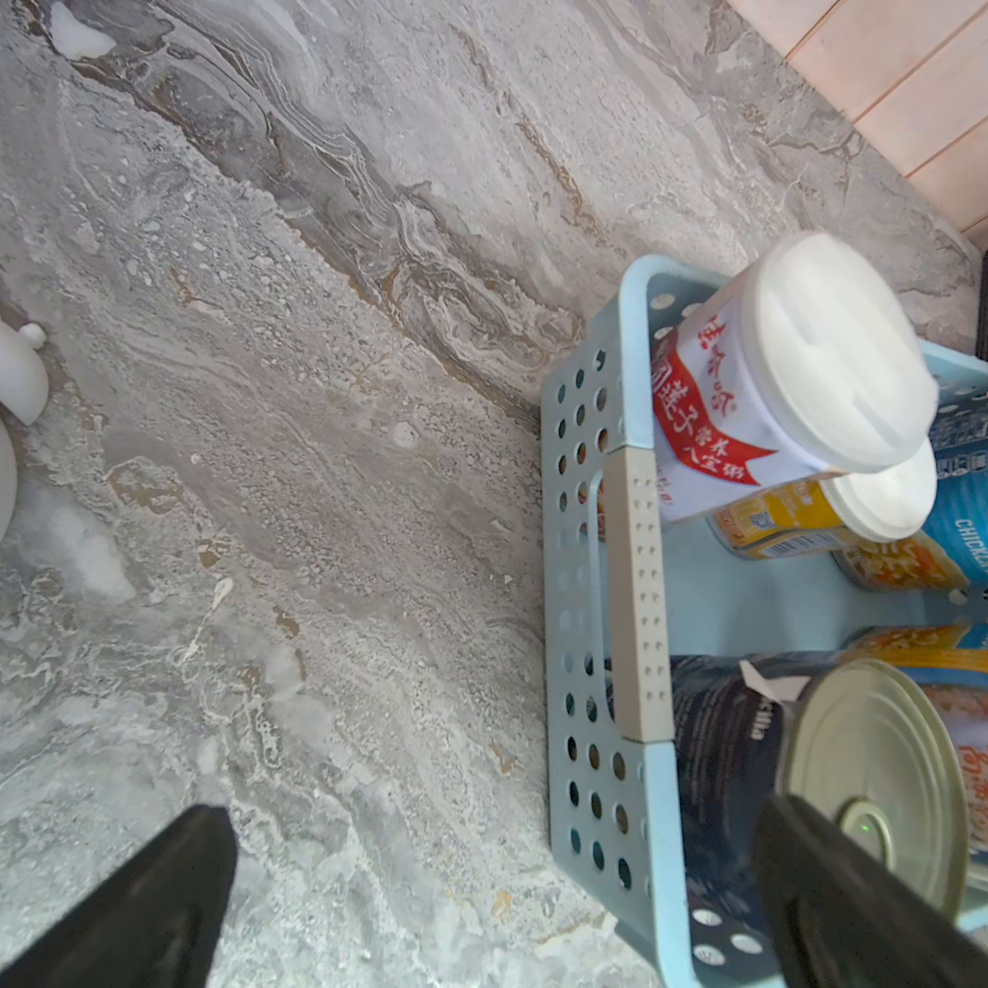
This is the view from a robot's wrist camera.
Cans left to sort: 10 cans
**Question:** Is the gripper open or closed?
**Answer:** The gripper is open.

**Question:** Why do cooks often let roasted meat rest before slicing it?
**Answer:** Resting helps the meat keep more of its juices when it is cut.

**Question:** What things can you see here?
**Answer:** I can see a light blue basket, several cans, a grey marbled surface, some pinkish tiles, part of a white object and two dark gripper fingers.

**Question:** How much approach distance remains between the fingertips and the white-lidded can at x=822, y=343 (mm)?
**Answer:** 84 mm

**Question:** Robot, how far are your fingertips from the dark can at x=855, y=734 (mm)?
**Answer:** 106 mm

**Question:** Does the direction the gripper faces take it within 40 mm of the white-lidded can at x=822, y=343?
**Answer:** no

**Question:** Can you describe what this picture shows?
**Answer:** A light blue plastic basket holding several cans sits on a grey marble-patterned surface, with dark gripper fingers at the bottom of the view.

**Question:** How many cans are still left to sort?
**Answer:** There are 10 cans left to sort.

